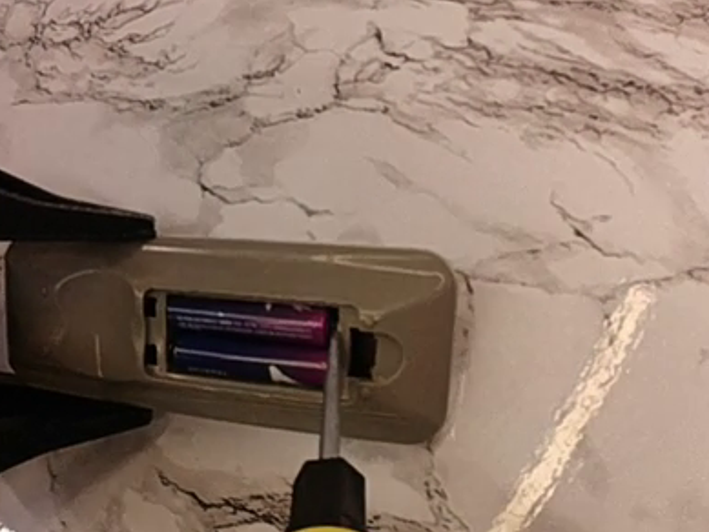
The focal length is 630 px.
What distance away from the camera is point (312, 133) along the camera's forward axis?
0.23 metres

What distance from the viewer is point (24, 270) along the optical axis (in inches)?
6.43

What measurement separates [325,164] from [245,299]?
0.08 meters

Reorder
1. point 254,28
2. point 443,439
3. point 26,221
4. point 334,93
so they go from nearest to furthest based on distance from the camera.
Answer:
point 26,221 < point 443,439 < point 334,93 < point 254,28

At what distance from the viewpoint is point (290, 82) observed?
0.24 metres

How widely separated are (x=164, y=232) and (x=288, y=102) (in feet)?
0.23

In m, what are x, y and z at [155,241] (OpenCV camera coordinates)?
(-0.052, -0.007, 0.160)

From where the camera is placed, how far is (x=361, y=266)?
0.487 ft

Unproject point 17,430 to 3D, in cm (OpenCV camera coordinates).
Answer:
(-8.9, 4.4, 14.7)

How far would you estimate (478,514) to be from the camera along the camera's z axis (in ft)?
0.49

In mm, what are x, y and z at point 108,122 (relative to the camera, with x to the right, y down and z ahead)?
(-107, -63, 257)

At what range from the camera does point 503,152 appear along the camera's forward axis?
20.6cm

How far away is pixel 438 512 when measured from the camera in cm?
15.3

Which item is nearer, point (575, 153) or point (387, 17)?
point (575, 153)

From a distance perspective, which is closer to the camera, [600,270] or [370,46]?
[600,270]

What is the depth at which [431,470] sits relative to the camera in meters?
0.16

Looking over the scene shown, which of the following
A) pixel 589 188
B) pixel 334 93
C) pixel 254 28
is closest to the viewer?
pixel 589 188

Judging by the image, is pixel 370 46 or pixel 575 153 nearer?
pixel 575 153

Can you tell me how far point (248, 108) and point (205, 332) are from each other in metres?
0.12

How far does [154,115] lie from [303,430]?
6.32 inches

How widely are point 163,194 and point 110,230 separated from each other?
0.242ft

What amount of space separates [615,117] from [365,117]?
0.09 meters

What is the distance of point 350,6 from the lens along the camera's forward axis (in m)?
0.26
